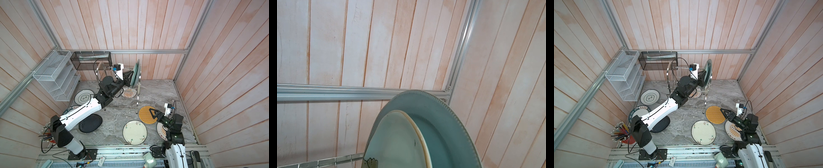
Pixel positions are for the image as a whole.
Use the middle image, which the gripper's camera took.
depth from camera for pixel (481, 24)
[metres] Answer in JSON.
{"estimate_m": 0.639}
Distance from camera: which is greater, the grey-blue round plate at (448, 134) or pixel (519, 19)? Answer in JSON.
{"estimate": "pixel (519, 19)"}
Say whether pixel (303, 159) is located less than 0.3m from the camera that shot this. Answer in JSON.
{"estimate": false}
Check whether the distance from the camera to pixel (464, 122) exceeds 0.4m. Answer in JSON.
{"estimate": true}
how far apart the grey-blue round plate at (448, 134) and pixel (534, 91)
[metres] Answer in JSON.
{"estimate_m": 0.550}
